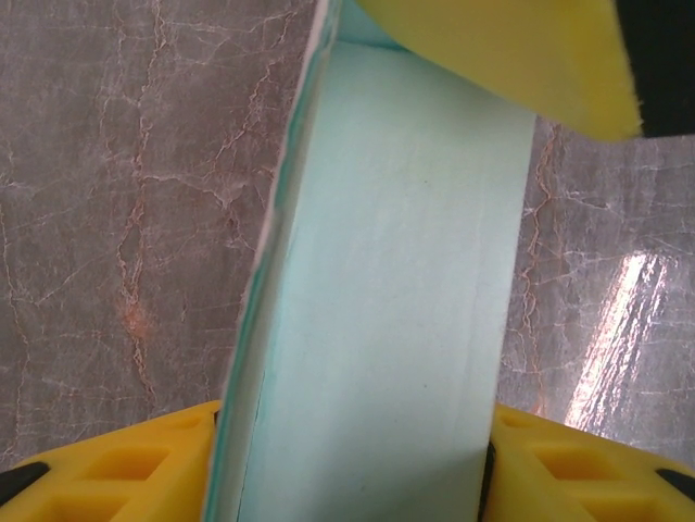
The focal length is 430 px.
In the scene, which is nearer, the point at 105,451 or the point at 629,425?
the point at 105,451

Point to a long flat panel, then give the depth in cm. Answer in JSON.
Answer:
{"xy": [392, 303], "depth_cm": 6.6}

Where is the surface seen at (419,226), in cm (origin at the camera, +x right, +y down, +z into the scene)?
(1.2, -0.5, 6.6)

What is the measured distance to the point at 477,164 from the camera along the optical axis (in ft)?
0.218

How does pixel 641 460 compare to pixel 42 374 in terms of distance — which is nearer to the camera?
pixel 641 460

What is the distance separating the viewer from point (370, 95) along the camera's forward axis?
0.066 metres

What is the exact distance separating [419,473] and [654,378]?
0.146 meters

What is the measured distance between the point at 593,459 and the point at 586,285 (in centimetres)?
11.8

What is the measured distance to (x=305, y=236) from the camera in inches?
2.55

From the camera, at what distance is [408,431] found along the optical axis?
0.066m

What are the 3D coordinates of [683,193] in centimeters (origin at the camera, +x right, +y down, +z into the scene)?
(13.6, -2.7, 16.8)

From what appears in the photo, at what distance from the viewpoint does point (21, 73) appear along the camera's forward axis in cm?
19.4

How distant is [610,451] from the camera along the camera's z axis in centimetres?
6.7

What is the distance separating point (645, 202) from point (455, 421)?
0.153 metres

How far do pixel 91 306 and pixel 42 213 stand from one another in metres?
0.048

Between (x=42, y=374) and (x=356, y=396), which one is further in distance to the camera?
(x=42, y=374)

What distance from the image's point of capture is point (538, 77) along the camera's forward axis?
0.047m

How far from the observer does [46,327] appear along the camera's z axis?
182mm
